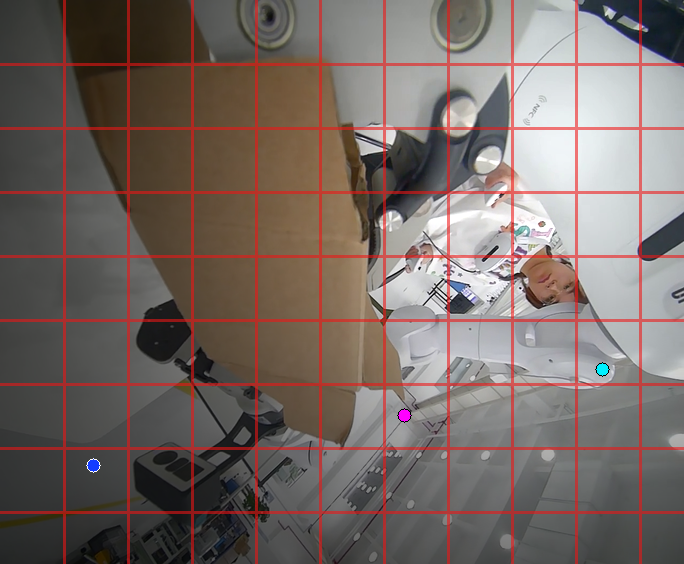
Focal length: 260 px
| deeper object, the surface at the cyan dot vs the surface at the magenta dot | The surface at the magenta dot |
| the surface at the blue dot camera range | 1.32 meters |
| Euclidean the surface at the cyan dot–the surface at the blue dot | 2.23 meters |
